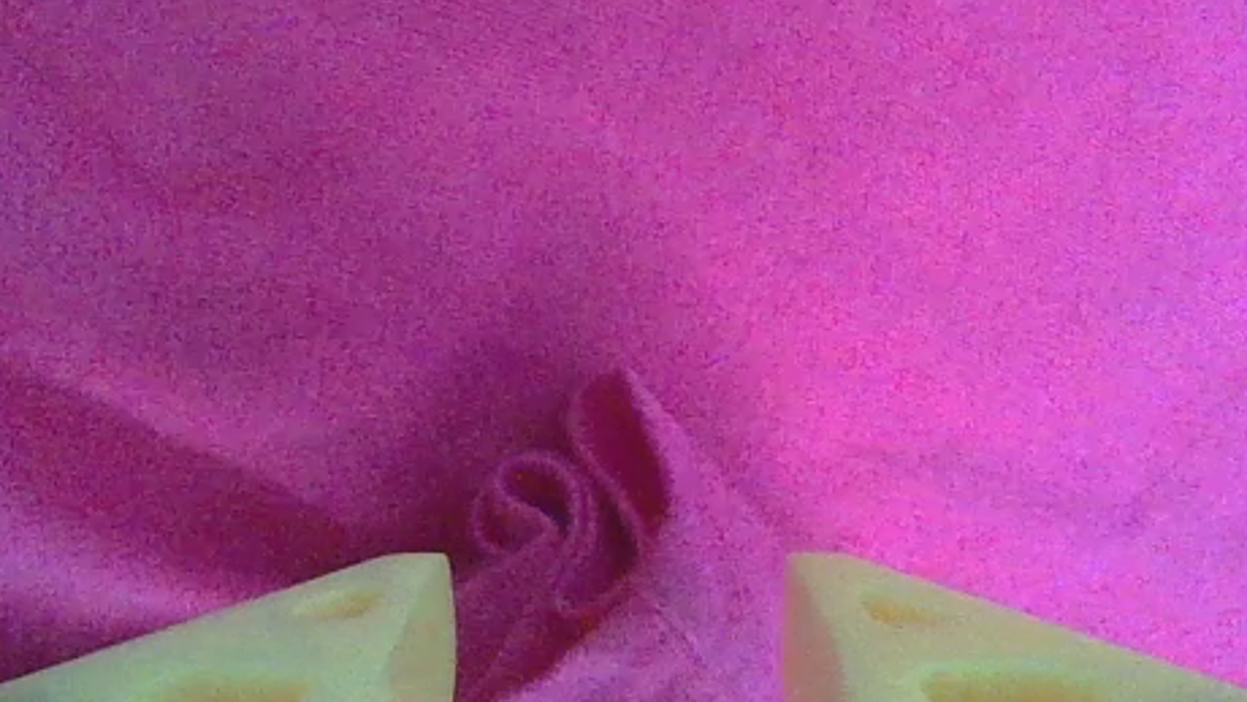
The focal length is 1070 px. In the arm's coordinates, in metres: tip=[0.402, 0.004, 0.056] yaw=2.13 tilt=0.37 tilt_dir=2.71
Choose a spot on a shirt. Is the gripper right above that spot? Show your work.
Shirt: at (576, 510)
Where the gripper would land: (562, 514)
Gap right in the image ≈ 0.002 m
Gap up in the image ≈ 0.000 m
Image right, in the arm's axes = (cos(yaw), sin(yaw)) = (cos(2.13), sin(2.13)) = (-0.531, 0.848)
Image up, in the arm's axes = (-sin(yaw), cos(yaw)) = (-0.848, -0.531)
Move = gap right * image right + gap up * image up = 0.002 * (-0.531, 0.848) + 0.000 * (-0.848, -0.531) = (-0.001, 0.002) m
Goal = tip + move = (0.402, 0.004) + (-0.001, 0.002) = (0.401, 0.006) m
Length of the move = sqrt((-0.001)^2 + 0.002^2) = 0.002 m
Lined up (within 0.02 m)? 0.002 < 0.02, so yes
